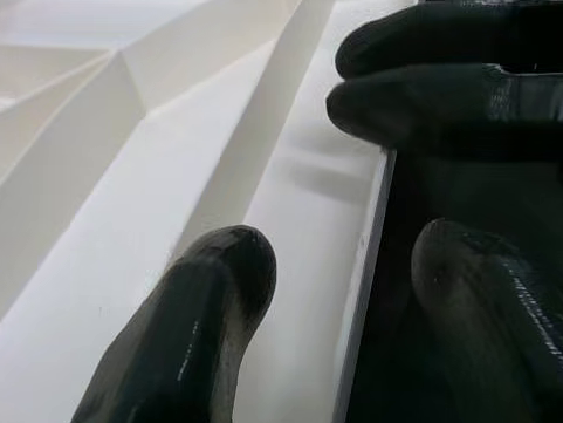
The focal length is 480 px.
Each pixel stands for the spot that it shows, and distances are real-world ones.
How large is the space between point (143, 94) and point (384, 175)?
12.0 cm

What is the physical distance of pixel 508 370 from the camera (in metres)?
0.06

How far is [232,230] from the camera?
0.326ft

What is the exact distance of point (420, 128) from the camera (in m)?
0.14

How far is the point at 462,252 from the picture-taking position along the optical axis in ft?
0.26

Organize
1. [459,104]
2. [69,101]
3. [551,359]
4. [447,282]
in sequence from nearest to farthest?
[551,359] < [447,282] < [459,104] < [69,101]

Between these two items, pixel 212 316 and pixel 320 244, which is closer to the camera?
pixel 212 316

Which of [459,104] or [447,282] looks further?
[459,104]

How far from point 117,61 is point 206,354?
0.17m

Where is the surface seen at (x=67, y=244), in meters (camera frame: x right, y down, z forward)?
(-0.077, 0.012, 0.173)

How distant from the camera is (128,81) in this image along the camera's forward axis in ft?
0.67

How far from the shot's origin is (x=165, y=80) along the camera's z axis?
21.6 cm

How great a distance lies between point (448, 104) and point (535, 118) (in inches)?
0.87

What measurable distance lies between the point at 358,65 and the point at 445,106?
0.05m

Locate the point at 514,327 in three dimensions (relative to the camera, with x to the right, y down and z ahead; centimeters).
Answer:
(3.1, 1.5, 6.2)

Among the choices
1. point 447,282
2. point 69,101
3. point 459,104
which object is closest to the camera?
point 447,282

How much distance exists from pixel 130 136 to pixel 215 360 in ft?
0.55

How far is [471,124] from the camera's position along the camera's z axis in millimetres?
126

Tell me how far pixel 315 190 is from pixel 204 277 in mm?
108

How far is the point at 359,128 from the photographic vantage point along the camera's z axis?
0.15 metres

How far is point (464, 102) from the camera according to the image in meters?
0.13

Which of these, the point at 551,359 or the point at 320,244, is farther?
the point at 320,244

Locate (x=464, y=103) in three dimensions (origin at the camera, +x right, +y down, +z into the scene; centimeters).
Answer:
(4.9, -2.9, 12.6)
